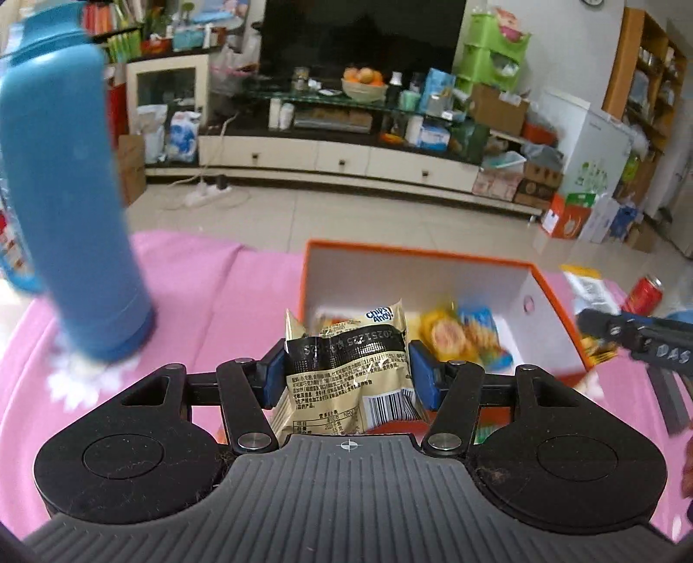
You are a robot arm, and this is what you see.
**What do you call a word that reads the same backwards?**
A palindrome

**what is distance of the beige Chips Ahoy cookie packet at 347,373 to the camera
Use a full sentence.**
In camera coordinates, the beige Chips Ahoy cookie packet at 347,373 has a depth of 12 cm.

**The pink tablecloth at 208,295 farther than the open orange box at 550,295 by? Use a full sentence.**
The difference in camera distance, the pink tablecloth at 208,295 minus the open orange box at 550,295, is 6 cm.

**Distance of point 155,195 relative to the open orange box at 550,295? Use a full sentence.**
The actual distance between the open orange box at 550,295 and point 155,195 is close to 161 cm.

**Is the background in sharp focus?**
No, the background looks somewhat soft and blurry.

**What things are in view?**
In view are a gripper holding a snack packet, an open box with more snacks, a blue bottle, a pink cloth, a red can, a TV cabinet, shelves and various household items.

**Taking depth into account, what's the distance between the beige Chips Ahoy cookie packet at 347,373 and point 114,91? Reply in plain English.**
Straight-line distance, the beige Chips Ahoy cookie packet at 347,373 to point 114,91: 178 cm.

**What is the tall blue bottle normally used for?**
It is normally used for holding drinks.

